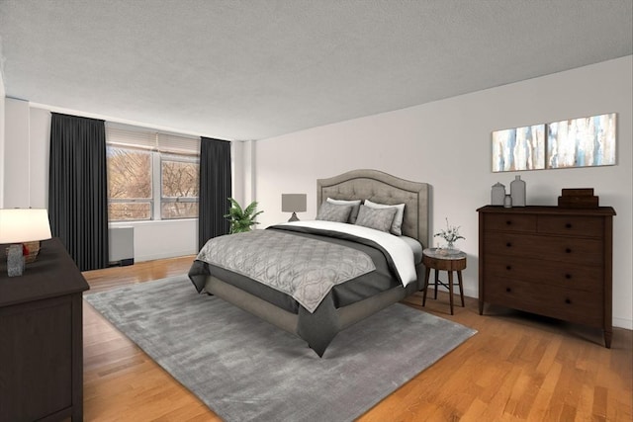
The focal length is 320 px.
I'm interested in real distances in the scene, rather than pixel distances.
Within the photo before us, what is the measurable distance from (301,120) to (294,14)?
9.53ft

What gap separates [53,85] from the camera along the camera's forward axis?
3.51 metres

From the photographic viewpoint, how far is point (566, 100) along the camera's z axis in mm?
3055

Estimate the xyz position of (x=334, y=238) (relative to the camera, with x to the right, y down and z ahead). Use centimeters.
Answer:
(20, 31, 349)

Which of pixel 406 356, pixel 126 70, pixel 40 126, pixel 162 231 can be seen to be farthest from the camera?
pixel 162 231

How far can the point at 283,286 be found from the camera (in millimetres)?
2496

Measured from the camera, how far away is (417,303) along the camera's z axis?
11.7ft

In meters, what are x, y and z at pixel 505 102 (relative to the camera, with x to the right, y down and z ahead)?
(2.05, -1.18, 3.42)

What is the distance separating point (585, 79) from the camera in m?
2.96

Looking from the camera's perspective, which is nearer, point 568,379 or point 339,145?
point 568,379

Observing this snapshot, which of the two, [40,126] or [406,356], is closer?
[406,356]

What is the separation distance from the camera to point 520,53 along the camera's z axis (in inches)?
106

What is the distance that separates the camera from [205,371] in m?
2.13

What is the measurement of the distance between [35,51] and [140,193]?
3.27m

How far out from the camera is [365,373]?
2.13 metres

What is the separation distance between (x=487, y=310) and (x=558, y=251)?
0.97m

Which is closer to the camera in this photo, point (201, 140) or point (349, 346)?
point (349, 346)

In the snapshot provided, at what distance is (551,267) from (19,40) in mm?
4697

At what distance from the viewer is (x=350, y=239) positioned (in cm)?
327

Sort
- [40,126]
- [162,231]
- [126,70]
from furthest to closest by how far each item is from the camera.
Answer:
1. [162,231]
2. [40,126]
3. [126,70]

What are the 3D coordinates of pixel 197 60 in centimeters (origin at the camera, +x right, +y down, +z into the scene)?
(-107, -134, 283)

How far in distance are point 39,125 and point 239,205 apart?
354cm

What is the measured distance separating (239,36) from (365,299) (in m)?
2.35
